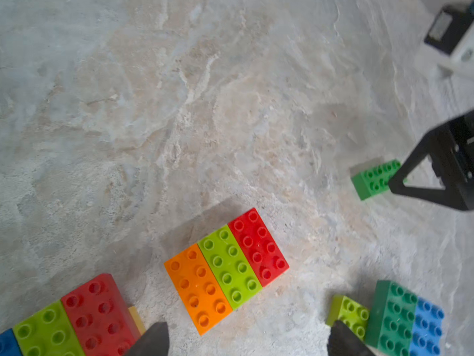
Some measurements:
> If this photo were rotated 180 degrees, which would then sit nearer the top edge, the green brick located at (45, 335) or the lego block located at (234, 274)?
(1) the green brick
(2) the lego block
1
> Scanning the photo from right to left, which object comes up first: the green brick located at (45, 335) or the lego block located at (234, 274)?
(1) the lego block
(2) the green brick
1
> If the green brick located at (45, 335) and the lego block located at (234, 274) were packed in a box in reverse order from how the photo shows them, which side would the lego block located at (234, 274) be on, right or left?
(1) right
(2) left
2
> Suppose you tipped the photo onto its side so its top edge faced right. Which of the green brick located at (45, 335) or the lego block located at (234, 274) would sit nearer the right edge?
(1) the green brick
(2) the lego block
2
